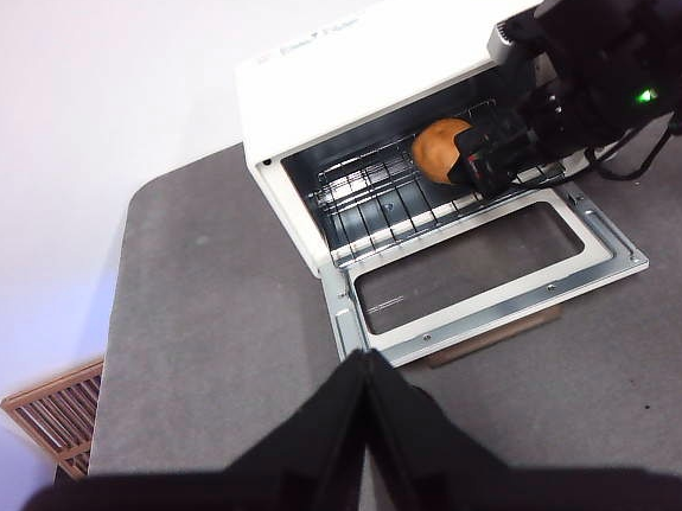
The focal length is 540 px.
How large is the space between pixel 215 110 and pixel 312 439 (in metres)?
0.881

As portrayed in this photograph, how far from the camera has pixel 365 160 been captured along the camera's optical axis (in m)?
0.699

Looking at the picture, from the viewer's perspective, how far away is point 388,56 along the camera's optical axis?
1.737 feet

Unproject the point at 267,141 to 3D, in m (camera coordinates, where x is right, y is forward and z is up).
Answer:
(-0.068, 0.504, 0.106)

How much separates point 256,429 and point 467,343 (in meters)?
0.230

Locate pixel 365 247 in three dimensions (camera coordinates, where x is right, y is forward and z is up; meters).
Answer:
(0.028, 0.602, 0.009)

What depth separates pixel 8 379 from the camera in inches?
45.99

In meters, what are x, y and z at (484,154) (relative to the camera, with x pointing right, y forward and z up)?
(0.130, 0.484, 0.092)

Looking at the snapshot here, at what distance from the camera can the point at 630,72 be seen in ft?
1.125

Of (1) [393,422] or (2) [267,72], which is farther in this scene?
(2) [267,72]

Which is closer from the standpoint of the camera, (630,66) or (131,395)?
(630,66)

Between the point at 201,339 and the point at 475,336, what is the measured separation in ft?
1.119

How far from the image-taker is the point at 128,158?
92.3cm

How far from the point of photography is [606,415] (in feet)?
1.435

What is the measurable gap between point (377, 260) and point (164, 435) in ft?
0.970

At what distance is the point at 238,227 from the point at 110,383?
26.3cm

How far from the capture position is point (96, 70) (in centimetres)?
81.8

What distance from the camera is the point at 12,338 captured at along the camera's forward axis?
1.101 meters

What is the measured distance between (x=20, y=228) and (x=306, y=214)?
0.652m

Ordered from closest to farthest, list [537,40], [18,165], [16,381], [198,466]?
[537,40]
[198,466]
[18,165]
[16,381]

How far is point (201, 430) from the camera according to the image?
1.878 feet

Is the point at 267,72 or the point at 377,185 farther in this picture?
the point at 377,185

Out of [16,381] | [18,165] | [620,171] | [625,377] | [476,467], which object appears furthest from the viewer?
[16,381]
